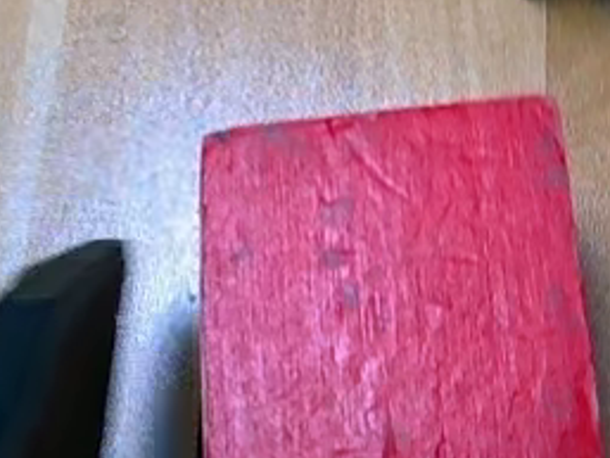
**Question:** I want to know how far the red block located at (x=395, y=290) is from the camera. Report lengths in m. Tell me briefly.
**Answer:** It's roughly 0.100 m from the lens.

**Question:** the depth at the spot at pixel (x=516, y=134) (m)? Tell me briefly.
**Answer:** The camera is 0.103 m from the spot at pixel (x=516, y=134).

**Question:** what depth is the spot at pixel (x=229, y=65) at
Report lengths in m. Tell me briefly.
**Answer:** 0.153 m.

**Question:** Distance from the red block located at (x=395, y=290) to the spot at pixel (x=516, y=134) (m)? Tell me briefly.
**Answer:** The distance is about 0.022 m.

**Question:** I'd like the distance from the camera to the spot at pixel (x=485, y=129). Report lengths in m. Tell me briefly.
**Answer:** Around 0.104 m.

**Question:** the spot at pixel (x=179, y=169) or the spot at pixel (x=259, y=257) nearer to camera
Tell me briefly.
**Answer:** The spot at pixel (x=259, y=257) is the nearer one.

**Question:** I'm trying to tell which is farther from the camera, the spot at pixel (x=93, y=162) or the spot at pixel (x=497, y=402). Tell me briefly.
**Answer:** I'd go with the spot at pixel (x=93, y=162).

